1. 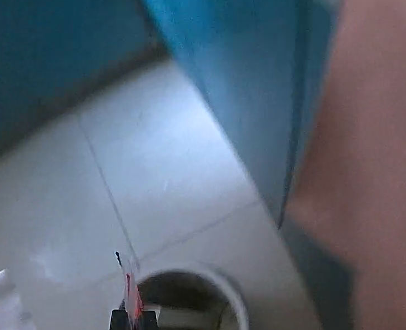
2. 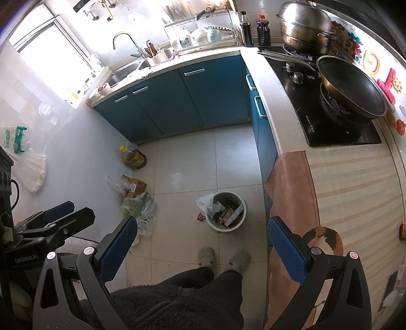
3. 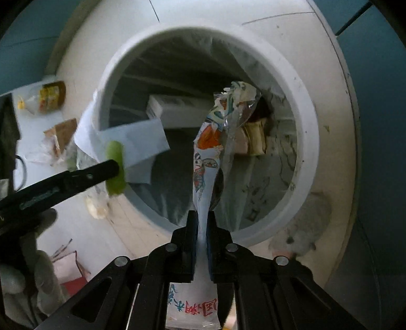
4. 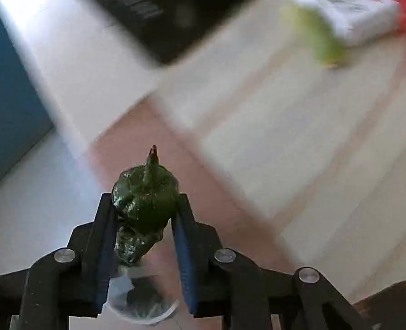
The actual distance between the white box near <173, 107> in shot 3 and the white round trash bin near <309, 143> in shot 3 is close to 166 mm.
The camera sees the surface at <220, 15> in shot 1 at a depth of 349 mm.
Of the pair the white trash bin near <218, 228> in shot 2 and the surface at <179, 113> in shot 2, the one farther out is the surface at <179, 113> in shot 2.
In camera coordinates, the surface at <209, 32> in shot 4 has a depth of 224 mm.
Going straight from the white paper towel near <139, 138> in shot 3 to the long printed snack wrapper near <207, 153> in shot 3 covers 111 mm.
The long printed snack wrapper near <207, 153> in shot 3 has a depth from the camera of 121 mm.
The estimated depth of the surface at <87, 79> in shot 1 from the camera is 1038 mm.
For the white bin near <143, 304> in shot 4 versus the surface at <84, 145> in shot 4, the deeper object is the white bin near <143, 304> in shot 4.
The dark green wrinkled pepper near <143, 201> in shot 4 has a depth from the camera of 103 mm.
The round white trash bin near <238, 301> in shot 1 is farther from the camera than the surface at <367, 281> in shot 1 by 301 mm.
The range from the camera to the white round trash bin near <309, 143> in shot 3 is 91 mm.
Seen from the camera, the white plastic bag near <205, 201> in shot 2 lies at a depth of 940 mm.
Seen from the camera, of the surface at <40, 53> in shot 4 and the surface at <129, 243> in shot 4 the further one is the surface at <40, 53> in shot 4.
